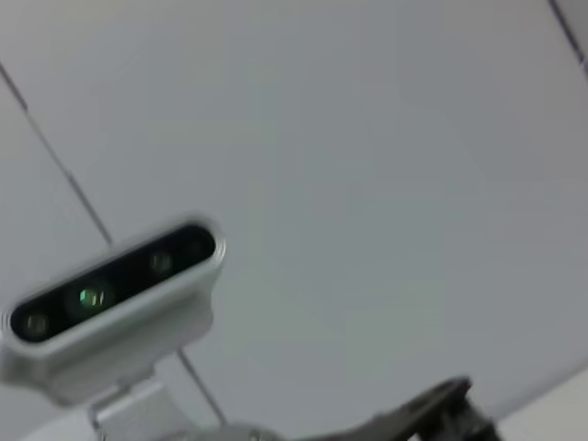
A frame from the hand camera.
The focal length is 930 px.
<question>Need depth of the spot at 366,372 from the camera.
[A] 77.6 cm
[B] 114.4 cm
[C] 52.6 cm
[D] 168.8 cm</question>
<answer>[A] 77.6 cm</answer>
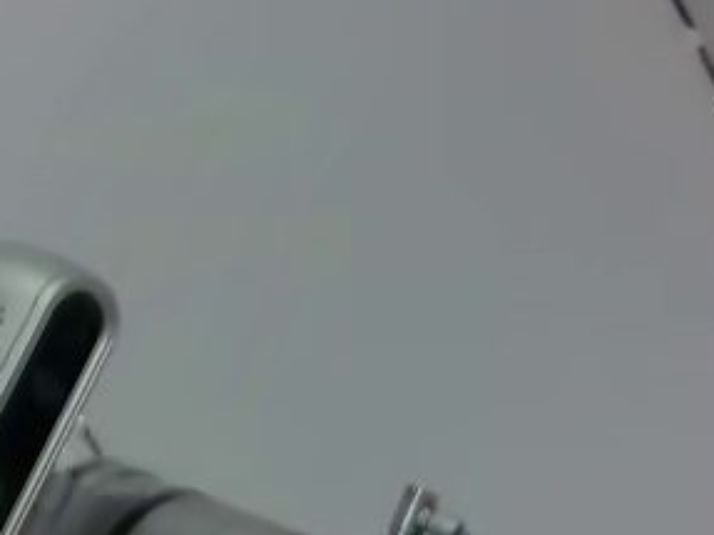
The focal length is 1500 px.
<question>Need depth of the spot at 451,85 from the camera.
[A] 85.5 cm
[B] 46.9 cm</question>
<answer>[A] 85.5 cm</answer>
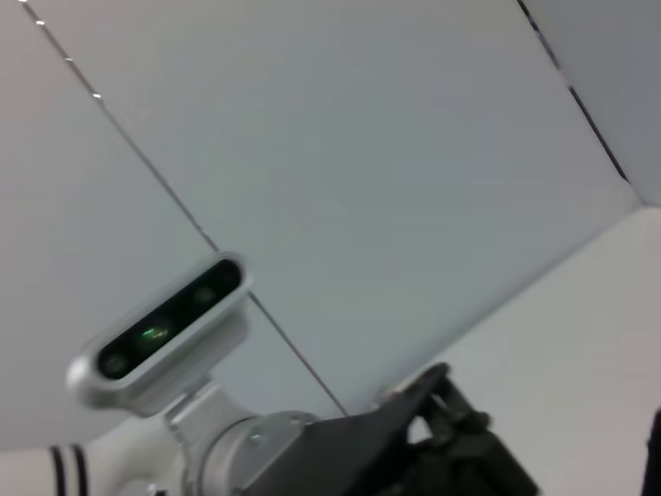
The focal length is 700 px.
<question>Need depth of the spot at 556,11 from the camera.
[A] 68.9 cm
[B] 36.2 cm
[C] 131.3 cm</question>
<answer>[A] 68.9 cm</answer>
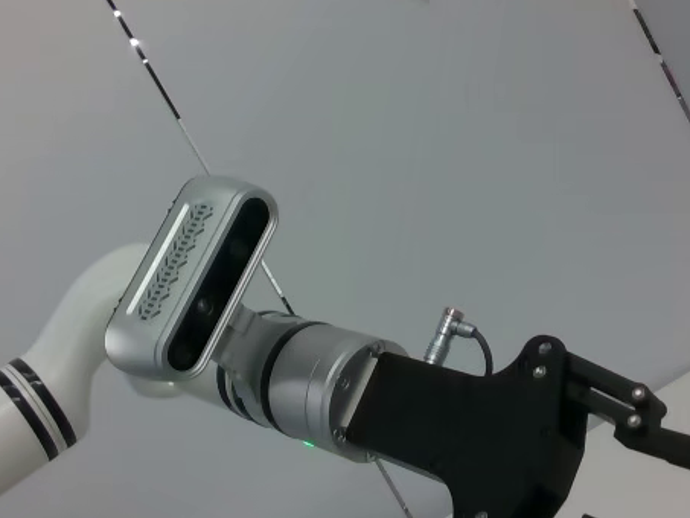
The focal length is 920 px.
<question>Need depth of the spot at 672,486 from the camera.
[A] 34.9 cm
[B] 68.9 cm</question>
<answer>[B] 68.9 cm</answer>
